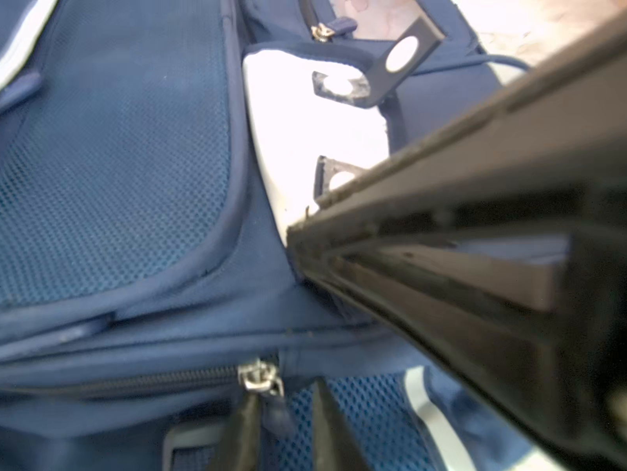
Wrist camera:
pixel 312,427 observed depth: 7cm
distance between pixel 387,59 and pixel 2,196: 16cm
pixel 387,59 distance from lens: 13cm
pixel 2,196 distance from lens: 8cm
